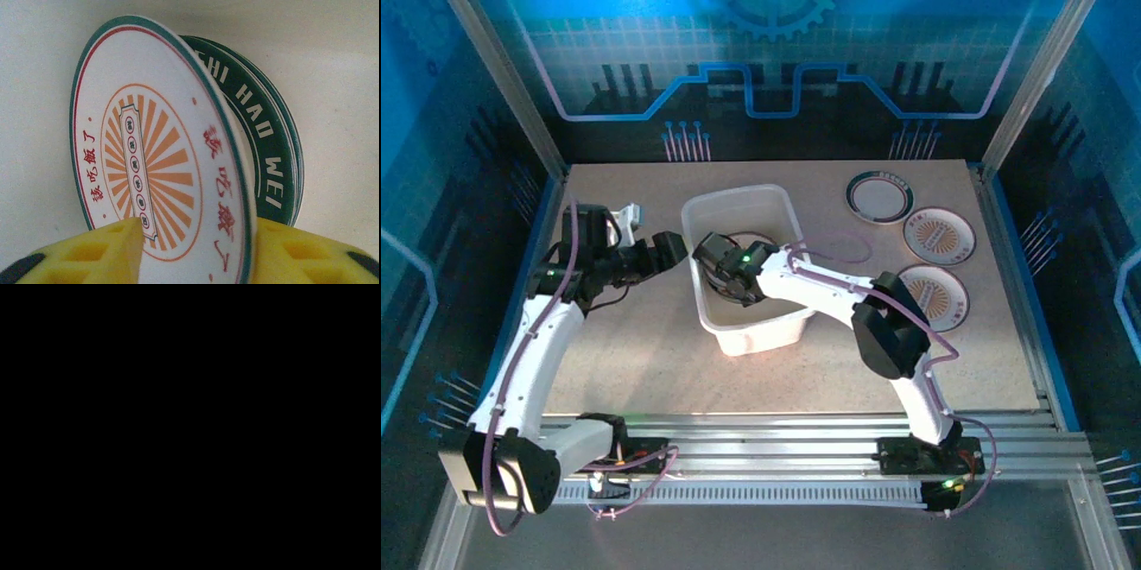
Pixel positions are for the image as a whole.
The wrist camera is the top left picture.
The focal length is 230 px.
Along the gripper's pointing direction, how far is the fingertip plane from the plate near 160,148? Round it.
4 cm
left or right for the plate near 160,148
left
